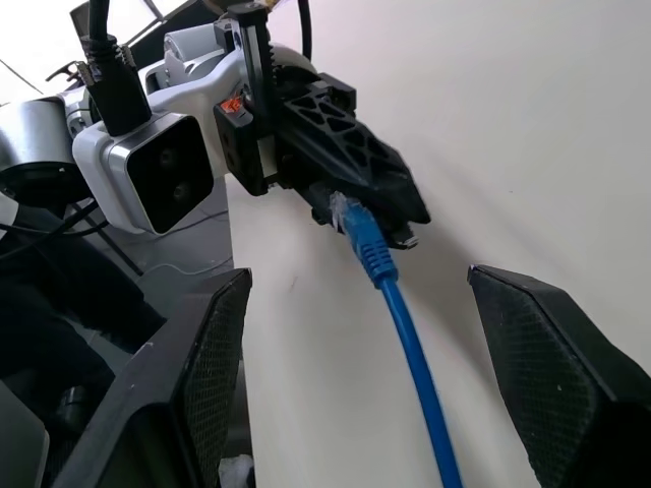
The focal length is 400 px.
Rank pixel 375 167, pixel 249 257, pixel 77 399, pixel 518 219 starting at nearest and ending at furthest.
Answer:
pixel 375 167 → pixel 518 219 → pixel 249 257 → pixel 77 399

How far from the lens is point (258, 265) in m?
0.285

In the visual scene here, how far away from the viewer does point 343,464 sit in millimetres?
178

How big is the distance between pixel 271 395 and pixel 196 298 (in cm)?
15.9

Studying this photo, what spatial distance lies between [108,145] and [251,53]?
64 mm

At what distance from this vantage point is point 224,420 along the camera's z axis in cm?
7.7

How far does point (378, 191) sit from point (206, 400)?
0.267 feet

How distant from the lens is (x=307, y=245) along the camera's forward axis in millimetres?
274

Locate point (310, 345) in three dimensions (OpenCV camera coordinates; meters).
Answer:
(-0.006, 0.057, 0.226)

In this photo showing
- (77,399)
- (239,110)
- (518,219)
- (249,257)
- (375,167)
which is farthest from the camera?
(77,399)

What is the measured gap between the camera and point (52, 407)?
0.549 meters

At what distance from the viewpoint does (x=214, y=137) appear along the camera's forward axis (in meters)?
0.185

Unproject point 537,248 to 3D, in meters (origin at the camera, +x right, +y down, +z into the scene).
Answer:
(0.104, 0.002, 0.193)

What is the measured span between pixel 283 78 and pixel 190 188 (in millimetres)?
63

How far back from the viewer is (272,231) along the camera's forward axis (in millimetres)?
301

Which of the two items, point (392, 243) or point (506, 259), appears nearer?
point (392, 243)

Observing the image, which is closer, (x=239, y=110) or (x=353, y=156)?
(x=353, y=156)

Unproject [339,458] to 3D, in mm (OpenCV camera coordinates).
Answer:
(8, 97, 181)

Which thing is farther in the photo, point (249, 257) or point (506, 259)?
point (249, 257)

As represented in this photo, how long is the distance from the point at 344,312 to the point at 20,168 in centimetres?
20.8

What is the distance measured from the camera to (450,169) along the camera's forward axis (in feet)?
0.819

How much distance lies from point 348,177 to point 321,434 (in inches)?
5.02

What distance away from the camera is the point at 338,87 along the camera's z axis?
17.7 cm
